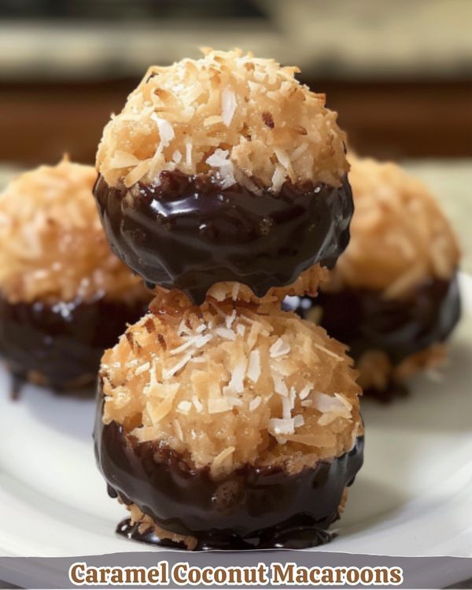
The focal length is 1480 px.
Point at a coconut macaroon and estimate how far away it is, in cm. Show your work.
Pixel: (227, 426)
Opposite edges: (102, 384), (357, 469)
Apparent size = √((357 − 102)² + (469 − 384)²) = 269 px
Physical size ≈ 4.5 cm
Depth = focal length × physical size / apparent size = 1480 × 4.5 / 269 = 24.8 cm
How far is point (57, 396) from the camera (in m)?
0.324
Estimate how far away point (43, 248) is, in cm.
31.3
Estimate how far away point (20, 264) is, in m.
0.313
